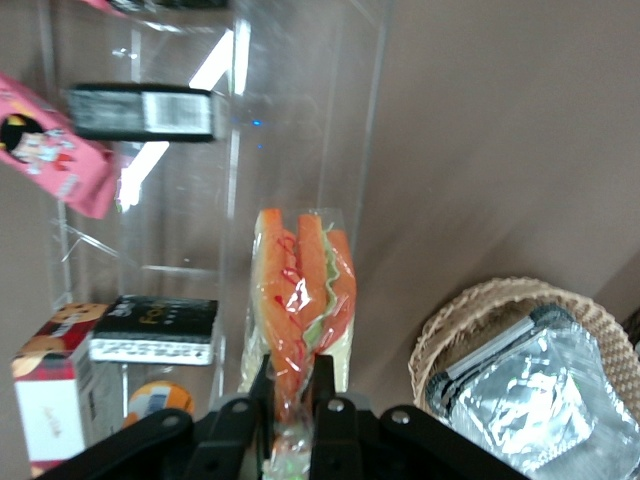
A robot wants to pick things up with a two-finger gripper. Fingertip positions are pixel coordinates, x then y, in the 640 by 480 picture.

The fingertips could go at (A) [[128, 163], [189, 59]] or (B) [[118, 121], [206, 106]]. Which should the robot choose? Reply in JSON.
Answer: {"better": "A", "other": "too_narrow"}

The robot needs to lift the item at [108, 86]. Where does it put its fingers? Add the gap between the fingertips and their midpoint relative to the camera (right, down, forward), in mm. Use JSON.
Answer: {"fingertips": [[157, 66], [167, 158]], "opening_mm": 53, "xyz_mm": [-97, -76, 231]}

